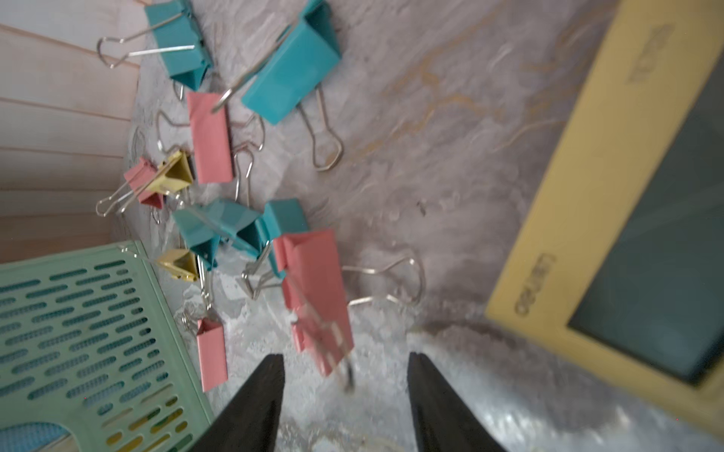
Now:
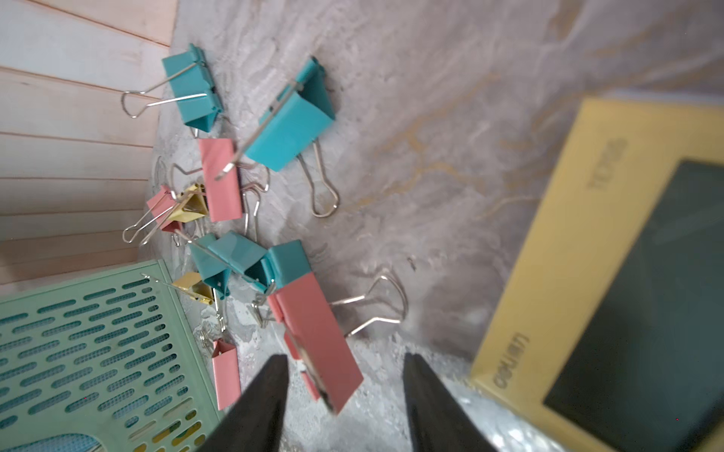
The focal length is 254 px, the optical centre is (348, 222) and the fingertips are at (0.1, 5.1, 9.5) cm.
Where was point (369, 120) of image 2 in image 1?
[378, 58]
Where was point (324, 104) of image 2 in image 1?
[331, 38]
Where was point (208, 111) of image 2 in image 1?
[196, 65]
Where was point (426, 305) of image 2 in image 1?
[436, 250]
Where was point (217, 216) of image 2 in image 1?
[205, 179]
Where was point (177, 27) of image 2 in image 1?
out of view
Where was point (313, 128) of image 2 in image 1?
[316, 67]
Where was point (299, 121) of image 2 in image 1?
[302, 57]
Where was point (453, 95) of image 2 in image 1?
[473, 20]
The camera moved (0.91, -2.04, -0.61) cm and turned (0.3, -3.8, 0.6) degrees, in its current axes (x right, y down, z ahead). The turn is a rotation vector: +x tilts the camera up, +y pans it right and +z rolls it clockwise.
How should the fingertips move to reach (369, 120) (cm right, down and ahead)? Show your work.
Same point in image 1: (378, 58)
Lens distortion: small
With the camera's turn undone = (378, 58) rotated by (-0.3, 3.8, -0.6) degrees = (393, 58)
Disparity in y = 58 - 120 = -62 px
Pixels from centre = 58 - 222 = -164 px
Depth = (focal length * move down - pixels from centre * move ahead) / disparity = (254 * (-2.04) - (-164) * (-0.61)) / (-62) = (-518.16 - 100.04) / (-62) = -618.2 / (-62) = 10.0 cm
Right of the camera ≈ 0.8 cm
Down from the camera ≈ -3.7 cm
Offset = (right, down, depth) - fingertips = (0.8, -3.7, 10.0) - (0.1, 5.1, 9.5) = (0.7, -8.8, 0.5) cm
Between the fingers? no
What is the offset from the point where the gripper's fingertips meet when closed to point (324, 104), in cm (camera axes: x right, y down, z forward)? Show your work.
Same point in image 1: (331, 38)
Lens distortion: small
With the camera's turn undone = (331, 38) rotated by (-0.3, 3.8, -0.6) degrees = (346, 41)
Disparity in y = 41 - 104 = -63 px
Pixels from centre = 41 - 222 = -181 px
Depth = (focal length * move down - pixels from centre * move ahead) / disparity = (254 * (-2.04) - (-181) * (-0.61)) / (-63) = (-518.16 - 110.41) / (-63) = -628.57 / (-63) = 10.0 cm
Right of the camera ≈ -0.9 cm
Down from the camera ≈ -4.3 cm
Offset = (right, down, depth) - fingertips = (-0.9, -4.3, 10.0) - (0.1, 5.1, 9.5) = (-1.0, -9.4, 0.5) cm
Between the fingers? no
